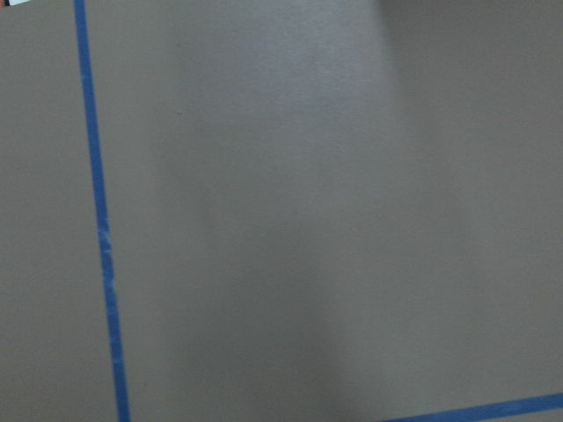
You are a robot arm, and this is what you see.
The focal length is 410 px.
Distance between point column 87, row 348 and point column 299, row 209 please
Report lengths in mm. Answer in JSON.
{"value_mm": 201}
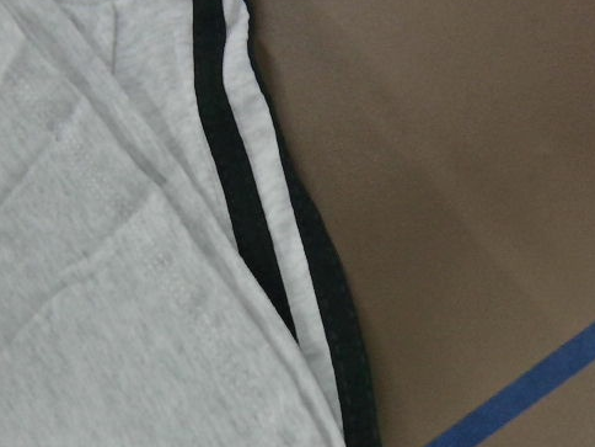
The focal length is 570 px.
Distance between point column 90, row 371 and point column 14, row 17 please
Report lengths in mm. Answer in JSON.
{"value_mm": 129}
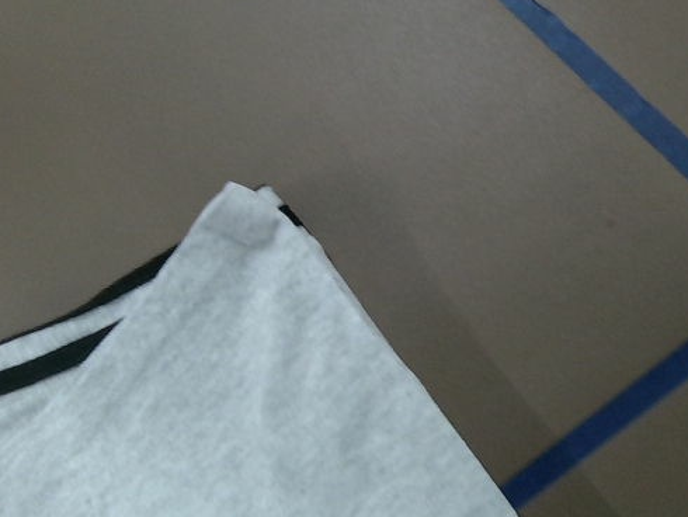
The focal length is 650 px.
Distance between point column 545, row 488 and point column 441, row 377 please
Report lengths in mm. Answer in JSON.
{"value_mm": 53}
